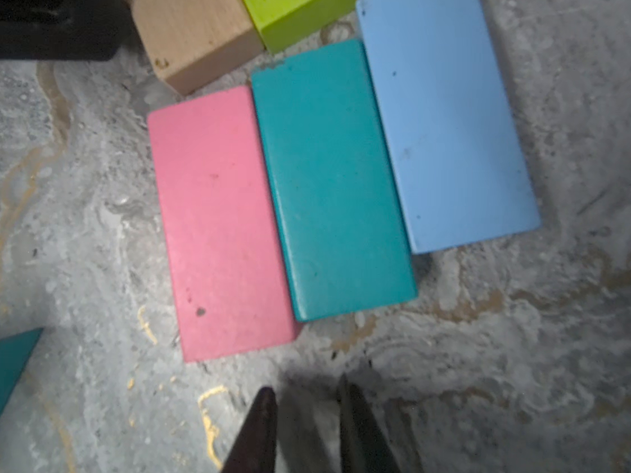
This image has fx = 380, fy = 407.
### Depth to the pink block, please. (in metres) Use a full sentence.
The distance between the camera and the pink block comes out to 0.092 metres.

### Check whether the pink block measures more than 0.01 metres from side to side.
yes

